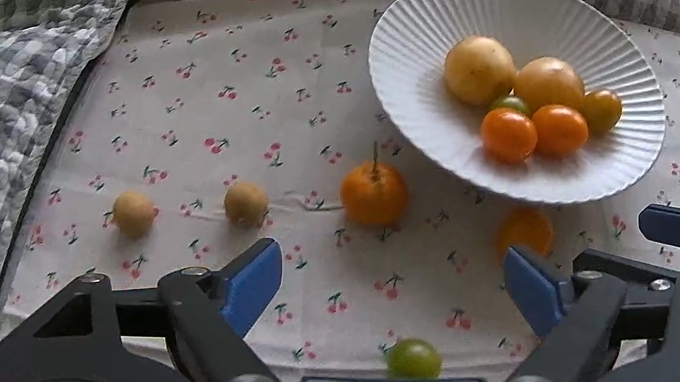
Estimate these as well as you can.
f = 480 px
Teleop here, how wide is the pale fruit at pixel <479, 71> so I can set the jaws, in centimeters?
4.9 cm.

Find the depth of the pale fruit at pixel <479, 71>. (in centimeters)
30.6 cm.

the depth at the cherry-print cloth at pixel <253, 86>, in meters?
0.338 m.

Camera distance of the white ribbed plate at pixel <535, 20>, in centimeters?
36.8 cm.

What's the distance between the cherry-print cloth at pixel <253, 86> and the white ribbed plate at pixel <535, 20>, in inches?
9.0 in.

